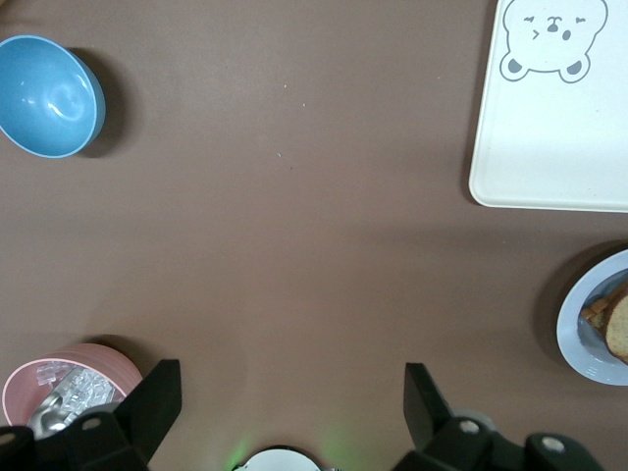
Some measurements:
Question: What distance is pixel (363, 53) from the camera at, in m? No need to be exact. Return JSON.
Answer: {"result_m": 0.46}

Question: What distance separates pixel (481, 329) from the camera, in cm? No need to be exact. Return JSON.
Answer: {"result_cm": 57}

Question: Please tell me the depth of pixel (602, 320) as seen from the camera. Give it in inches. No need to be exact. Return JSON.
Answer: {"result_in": 20}

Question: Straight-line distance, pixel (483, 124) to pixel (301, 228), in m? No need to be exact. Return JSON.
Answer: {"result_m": 0.27}

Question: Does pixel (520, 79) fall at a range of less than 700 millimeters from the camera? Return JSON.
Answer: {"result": true}

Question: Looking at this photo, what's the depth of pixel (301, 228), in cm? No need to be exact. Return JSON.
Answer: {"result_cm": 53}

